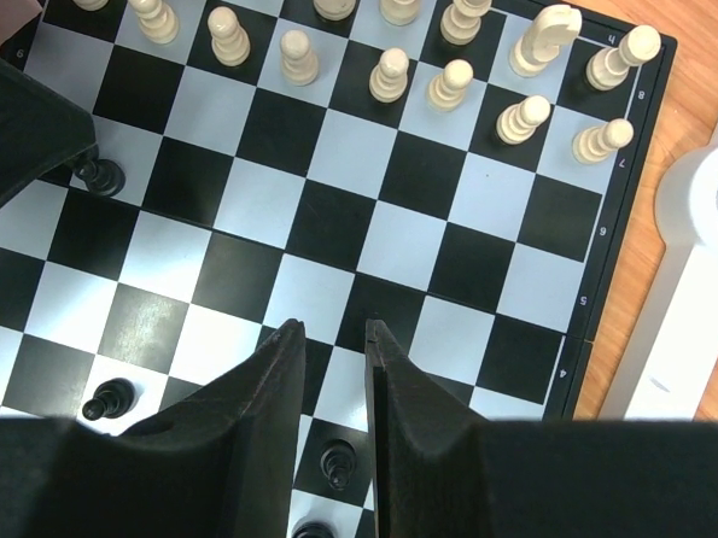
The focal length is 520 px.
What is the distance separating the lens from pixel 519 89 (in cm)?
22.7

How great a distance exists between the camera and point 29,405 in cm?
21.5

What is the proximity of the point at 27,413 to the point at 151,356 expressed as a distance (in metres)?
0.06

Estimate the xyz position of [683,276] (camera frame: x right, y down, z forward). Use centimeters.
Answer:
(14.3, 0.3, 22.8)

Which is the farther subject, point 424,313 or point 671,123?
point 671,123

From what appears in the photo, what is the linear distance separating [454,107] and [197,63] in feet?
0.36

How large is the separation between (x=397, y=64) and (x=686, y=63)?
0.15 meters

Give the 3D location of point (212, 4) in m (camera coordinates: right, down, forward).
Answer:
(-0.063, -0.114, 0.220)

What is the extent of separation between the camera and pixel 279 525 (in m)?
0.10

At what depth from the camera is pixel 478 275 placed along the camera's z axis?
22.5 centimetres

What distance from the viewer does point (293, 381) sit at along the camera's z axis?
120 mm

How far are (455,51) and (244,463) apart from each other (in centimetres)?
20.5

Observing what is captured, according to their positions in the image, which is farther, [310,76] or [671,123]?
[671,123]

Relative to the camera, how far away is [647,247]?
0.809ft

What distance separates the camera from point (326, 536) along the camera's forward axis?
0.711 ft

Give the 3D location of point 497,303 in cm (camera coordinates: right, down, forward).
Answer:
(6.0, 1.5, 22.6)

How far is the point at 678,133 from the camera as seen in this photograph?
0.814 ft

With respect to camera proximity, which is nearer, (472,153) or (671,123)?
(472,153)

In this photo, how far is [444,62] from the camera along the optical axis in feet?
0.74

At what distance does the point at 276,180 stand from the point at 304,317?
6.0 centimetres
